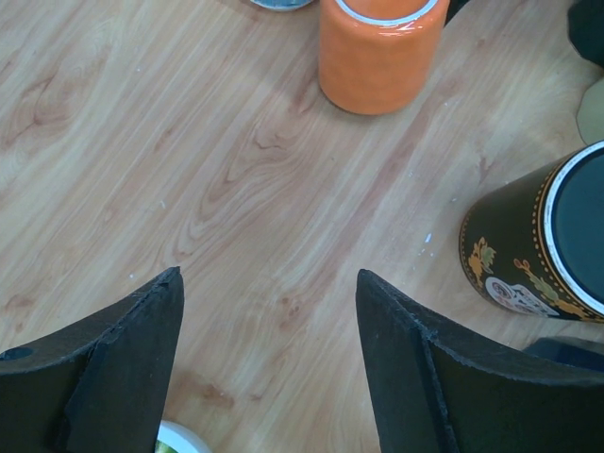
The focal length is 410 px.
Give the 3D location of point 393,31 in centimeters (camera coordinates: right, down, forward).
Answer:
(5.5, -12.0, 25.5)

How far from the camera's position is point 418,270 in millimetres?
330

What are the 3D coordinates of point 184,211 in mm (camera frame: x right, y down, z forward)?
(-98, -12, 334)

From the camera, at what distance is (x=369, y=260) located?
1.086ft

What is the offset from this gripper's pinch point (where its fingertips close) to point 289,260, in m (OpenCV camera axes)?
(0.001, 0.008, 0.181)

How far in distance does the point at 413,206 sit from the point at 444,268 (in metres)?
0.055

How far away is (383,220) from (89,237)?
0.244 m

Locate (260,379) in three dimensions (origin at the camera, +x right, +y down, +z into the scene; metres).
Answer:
(-0.032, 0.120, 0.315)

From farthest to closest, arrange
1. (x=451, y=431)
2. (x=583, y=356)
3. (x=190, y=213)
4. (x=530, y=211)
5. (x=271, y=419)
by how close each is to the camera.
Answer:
(x=190, y=213), (x=271, y=419), (x=583, y=356), (x=530, y=211), (x=451, y=431)

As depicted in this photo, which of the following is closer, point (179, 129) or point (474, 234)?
point (474, 234)

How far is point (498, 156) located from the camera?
346 millimetres

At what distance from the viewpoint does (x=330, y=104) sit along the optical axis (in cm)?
35.0

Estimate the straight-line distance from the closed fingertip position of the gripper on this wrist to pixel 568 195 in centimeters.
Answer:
17.7

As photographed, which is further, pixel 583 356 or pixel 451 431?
pixel 583 356

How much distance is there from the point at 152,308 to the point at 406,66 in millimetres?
248

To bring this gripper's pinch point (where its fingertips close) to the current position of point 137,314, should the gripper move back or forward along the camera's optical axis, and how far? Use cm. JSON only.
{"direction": "back", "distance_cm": 5.4}

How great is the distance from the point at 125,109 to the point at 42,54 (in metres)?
0.098

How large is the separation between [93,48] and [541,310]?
0.411 metres

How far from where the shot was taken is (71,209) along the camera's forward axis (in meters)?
0.332

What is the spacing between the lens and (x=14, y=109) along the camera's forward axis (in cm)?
34.4

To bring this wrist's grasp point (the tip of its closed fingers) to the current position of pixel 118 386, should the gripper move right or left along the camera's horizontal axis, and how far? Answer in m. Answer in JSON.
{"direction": "left", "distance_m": 0.026}

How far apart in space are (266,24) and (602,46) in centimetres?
27.6

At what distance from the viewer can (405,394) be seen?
9.7 cm

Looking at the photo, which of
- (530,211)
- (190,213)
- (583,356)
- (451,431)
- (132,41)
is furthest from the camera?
(132,41)

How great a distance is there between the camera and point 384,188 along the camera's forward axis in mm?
340

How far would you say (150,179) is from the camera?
1.107 feet
